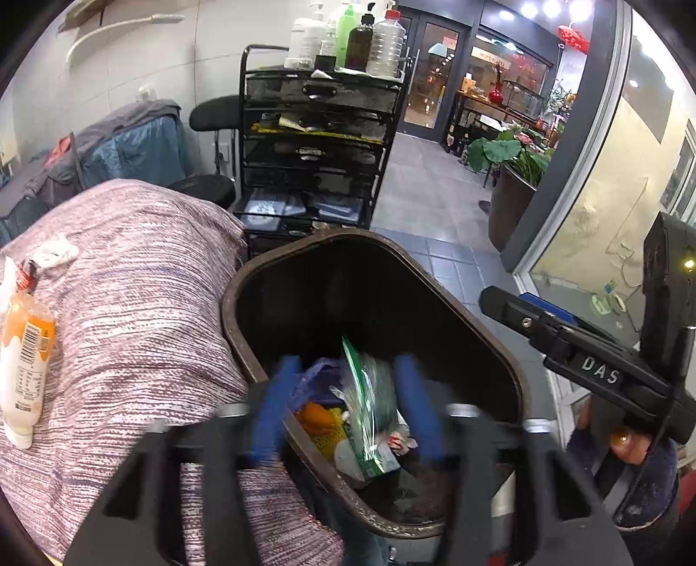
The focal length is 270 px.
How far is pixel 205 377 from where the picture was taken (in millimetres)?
145

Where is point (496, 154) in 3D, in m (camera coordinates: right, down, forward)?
(0.959, -0.894, 1.373)

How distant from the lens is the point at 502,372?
0.235 metres

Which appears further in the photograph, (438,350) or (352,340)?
(352,340)

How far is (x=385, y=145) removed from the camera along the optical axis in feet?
1.706

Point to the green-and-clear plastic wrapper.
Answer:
(365, 405)

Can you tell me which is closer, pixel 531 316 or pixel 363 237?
pixel 531 316

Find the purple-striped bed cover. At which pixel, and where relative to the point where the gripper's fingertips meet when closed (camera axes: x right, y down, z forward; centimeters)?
(130, 305), offset (-15.1, -2.6, 0.9)

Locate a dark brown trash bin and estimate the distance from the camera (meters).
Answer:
(500, 357), 0.235 meters

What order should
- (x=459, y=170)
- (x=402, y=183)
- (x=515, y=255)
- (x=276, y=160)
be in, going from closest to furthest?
(x=276, y=160) < (x=515, y=255) < (x=402, y=183) < (x=459, y=170)

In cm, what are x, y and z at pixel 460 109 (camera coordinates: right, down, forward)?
(159.5, -261.4, 293.4)

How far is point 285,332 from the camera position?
1.136 ft

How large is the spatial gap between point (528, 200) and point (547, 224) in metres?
0.335

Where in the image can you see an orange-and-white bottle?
(24,362)

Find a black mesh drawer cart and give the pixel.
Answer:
(317, 144)

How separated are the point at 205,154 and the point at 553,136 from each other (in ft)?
13.634

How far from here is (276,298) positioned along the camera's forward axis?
0.961ft

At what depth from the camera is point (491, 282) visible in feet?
4.409

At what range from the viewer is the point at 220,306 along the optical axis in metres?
0.215

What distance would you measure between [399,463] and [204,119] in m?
1.105

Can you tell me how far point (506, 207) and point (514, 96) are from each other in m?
2.924

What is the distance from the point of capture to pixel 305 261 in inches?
11.56
